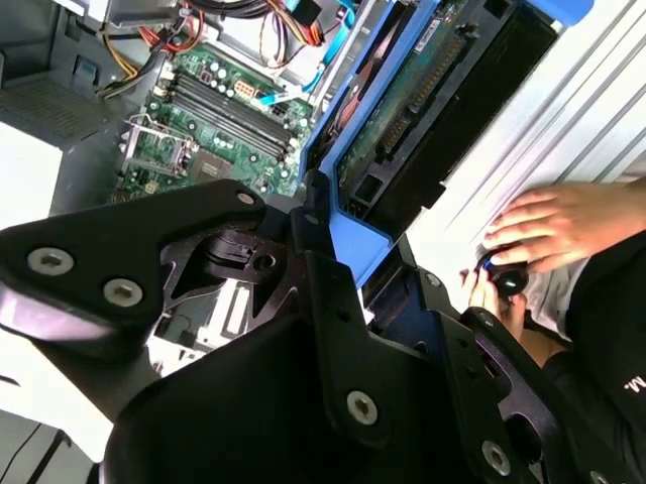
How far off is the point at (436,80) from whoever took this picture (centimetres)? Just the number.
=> 11.9
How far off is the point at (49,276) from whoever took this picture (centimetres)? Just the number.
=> 6.3
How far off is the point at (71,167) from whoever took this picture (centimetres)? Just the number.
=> 33.5
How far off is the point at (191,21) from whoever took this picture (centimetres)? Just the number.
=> 37.3
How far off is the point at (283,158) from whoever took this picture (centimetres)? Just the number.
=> 44.5
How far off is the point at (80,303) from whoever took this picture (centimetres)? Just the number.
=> 6.2
